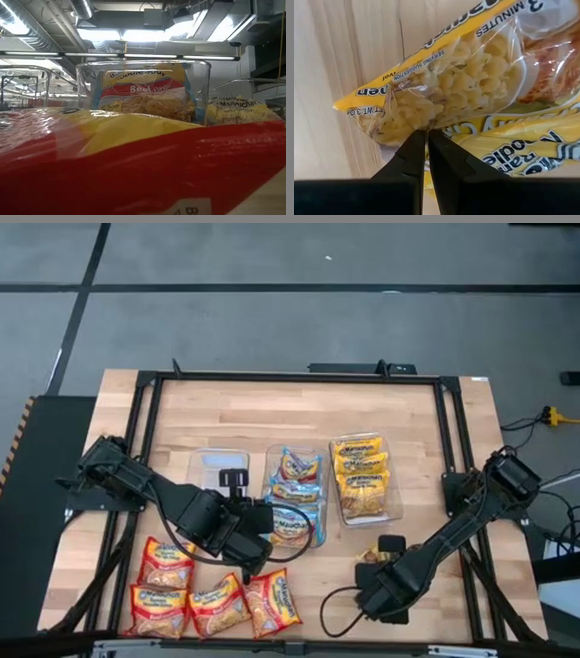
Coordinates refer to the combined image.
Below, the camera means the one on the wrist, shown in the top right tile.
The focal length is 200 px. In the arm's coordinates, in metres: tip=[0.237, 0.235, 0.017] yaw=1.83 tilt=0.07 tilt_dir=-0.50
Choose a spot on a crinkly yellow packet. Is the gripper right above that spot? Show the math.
Crinkly yellow packet: at (470, 77)
Going straight down, the gripper lands at: (425, 117)
Error right in the picture ~ 0.020 m
Error up in the picture ~ 0.035 m
Picture right, in the arm's axes = (cos(yaw), sin(yaw)) = (cos(1.83), sin(1.83)) = (-0.256, 0.967)
Picture up, in the arm's axes = (-sin(yaw), cos(yaw)) = (-0.967, -0.256)
Move = error right * picture right + error up * picture up = 0.020 * (-0.256, 0.967) + 0.035 * (-0.967, -0.256) = (-0.039, 0.010) m
New position = tip + move = (0.237, 0.235) + (-0.039, 0.010) = (0.198, 0.245) m
Distance to move = sqrt((-0.039)**2 + 0.010**2) = 0.040 m
Lined up (within 0.02 m)? 0.040 >= 0.02, so no
